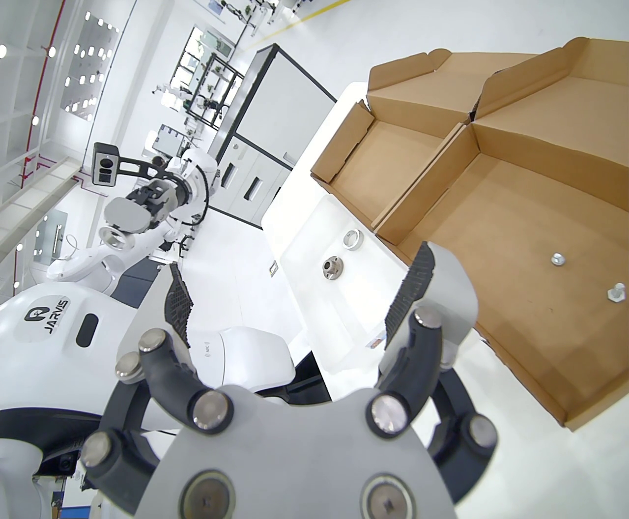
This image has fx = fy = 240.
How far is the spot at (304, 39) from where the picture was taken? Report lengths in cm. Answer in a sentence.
From the lens, the spot at (304, 39) is about 326.1 centimetres away.
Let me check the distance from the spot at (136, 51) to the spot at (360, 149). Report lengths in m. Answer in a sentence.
Taking depth into account, the spot at (136, 51) and the spot at (360, 149) are 6.259 metres apart.
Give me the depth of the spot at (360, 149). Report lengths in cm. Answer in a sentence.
The z-distance from the camera to the spot at (360, 149) is 60.8 centimetres.
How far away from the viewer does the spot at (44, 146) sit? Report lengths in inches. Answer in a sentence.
The depth of the spot at (44, 146) is 184.9 inches.
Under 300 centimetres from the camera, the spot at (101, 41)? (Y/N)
N
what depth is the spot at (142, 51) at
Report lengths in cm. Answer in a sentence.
In this image, the depth of the spot at (142, 51) is roughly 439.0 centimetres.
